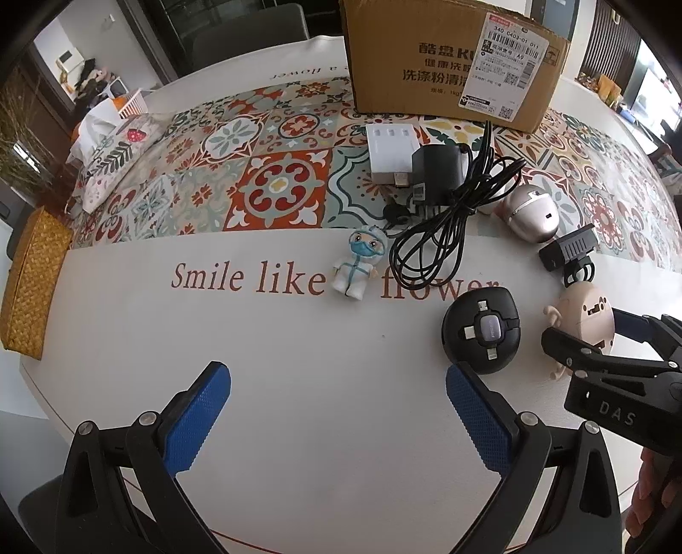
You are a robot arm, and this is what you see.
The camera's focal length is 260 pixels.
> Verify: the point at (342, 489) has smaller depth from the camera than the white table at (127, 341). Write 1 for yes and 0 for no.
1
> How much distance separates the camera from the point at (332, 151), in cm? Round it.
24 centimeters
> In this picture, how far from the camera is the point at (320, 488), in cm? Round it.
14 centimeters
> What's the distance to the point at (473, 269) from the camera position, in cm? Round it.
18 centimeters
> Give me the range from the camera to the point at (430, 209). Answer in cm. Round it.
17 centimeters
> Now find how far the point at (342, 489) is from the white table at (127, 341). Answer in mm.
242 millimeters
